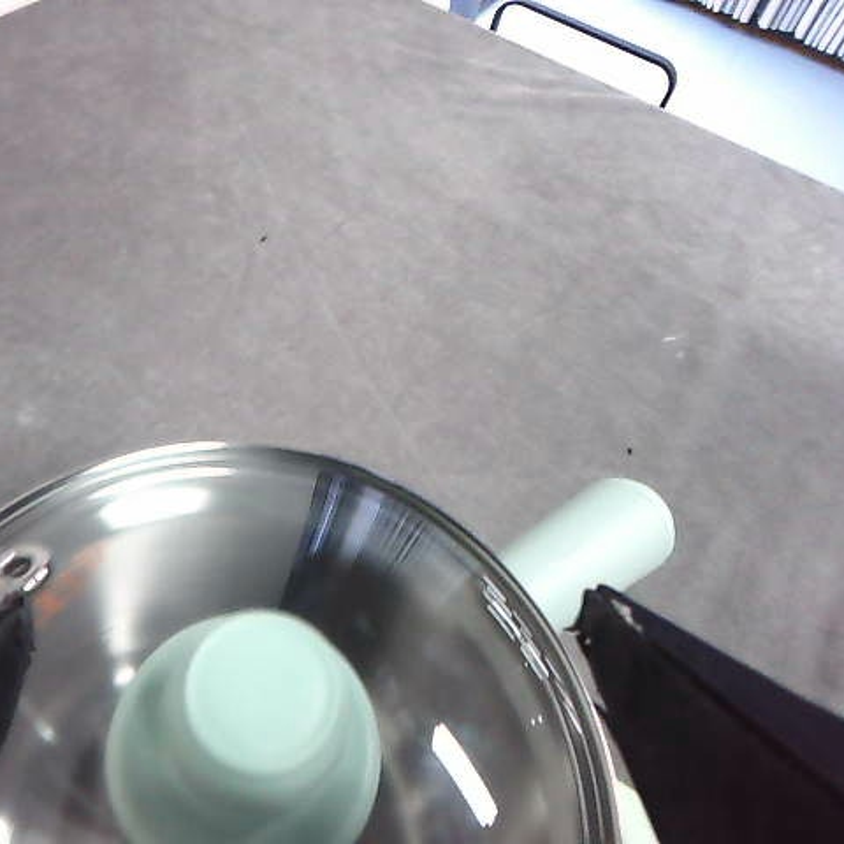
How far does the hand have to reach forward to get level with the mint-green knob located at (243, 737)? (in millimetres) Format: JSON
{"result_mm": 8}
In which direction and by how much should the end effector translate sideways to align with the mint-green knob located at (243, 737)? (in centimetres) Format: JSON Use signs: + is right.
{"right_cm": -1.3}
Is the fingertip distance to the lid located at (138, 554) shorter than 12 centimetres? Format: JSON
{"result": true}
